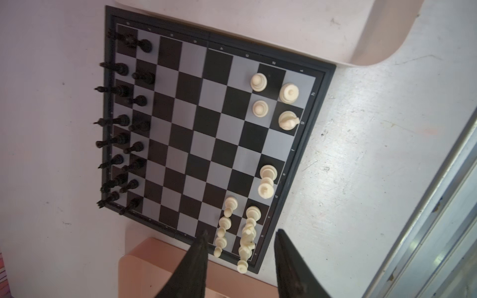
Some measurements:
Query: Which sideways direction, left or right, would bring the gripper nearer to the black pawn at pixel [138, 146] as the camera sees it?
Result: left
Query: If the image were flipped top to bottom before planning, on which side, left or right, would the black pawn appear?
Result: left
